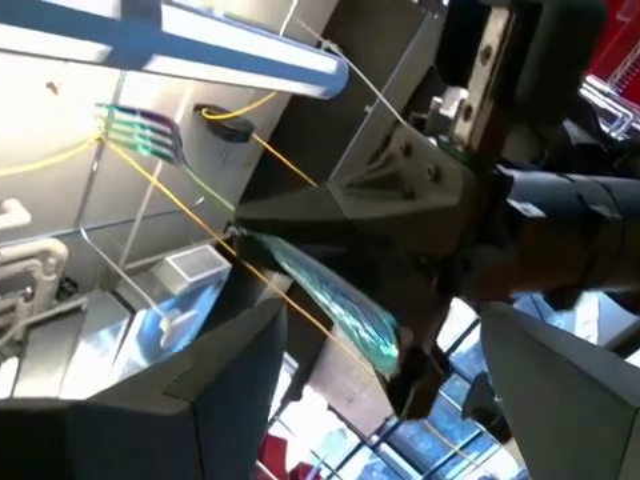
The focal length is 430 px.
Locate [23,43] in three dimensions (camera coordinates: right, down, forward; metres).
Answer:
(-0.657, -0.437, 0.996)

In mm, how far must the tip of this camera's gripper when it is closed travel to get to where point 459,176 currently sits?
72

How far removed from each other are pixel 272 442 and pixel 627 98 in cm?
347.2

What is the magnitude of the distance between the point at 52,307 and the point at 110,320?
531 millimetres

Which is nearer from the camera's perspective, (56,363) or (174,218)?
(56,363)

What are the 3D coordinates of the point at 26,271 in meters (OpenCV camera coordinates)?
(-1.568, 0.167, 2.387)

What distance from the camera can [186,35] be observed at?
1.310 metres

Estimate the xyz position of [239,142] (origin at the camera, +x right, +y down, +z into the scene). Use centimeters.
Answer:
(-55.3, -68.0, 303.6)

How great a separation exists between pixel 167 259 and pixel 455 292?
370.8 centimetres

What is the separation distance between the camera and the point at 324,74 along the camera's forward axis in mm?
2057

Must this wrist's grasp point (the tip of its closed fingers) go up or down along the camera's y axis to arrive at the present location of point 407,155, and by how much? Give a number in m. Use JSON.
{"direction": "up", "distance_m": 0.056}

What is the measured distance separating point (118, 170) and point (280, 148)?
135.0cm

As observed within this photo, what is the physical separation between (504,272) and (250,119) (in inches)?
127.23

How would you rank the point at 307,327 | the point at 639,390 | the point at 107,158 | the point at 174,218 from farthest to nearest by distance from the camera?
the point at 307,327
the point at 174,218
the point at 107,158
the point at 639,390

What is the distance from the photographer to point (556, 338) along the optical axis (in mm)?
79

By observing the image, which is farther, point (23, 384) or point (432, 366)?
point (23, 384)

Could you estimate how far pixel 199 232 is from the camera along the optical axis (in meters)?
3.821

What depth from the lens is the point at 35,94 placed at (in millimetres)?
1916

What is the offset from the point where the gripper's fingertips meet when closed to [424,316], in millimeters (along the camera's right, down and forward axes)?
(26, 11, 67)

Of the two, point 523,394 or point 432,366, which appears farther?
point 432,366

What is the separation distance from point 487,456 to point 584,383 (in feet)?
12.758

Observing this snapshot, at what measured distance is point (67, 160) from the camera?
2281 millimetres

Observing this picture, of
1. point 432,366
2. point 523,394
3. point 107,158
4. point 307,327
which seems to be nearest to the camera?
point 523,394

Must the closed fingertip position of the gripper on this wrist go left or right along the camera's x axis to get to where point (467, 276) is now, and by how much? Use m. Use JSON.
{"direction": "right", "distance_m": 0.041}

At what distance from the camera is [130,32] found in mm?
1161

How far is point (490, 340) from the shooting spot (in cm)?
9.6

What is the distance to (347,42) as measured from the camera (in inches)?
125.17
